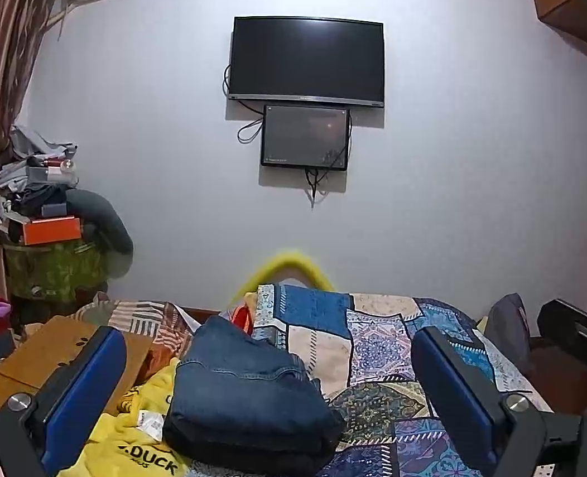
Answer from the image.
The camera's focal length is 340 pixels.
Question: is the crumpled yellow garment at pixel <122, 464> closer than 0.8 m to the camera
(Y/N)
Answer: Y

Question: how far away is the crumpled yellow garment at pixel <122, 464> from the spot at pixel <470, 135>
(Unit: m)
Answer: 1.84 m

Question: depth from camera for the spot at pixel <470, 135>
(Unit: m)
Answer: 1.53 m

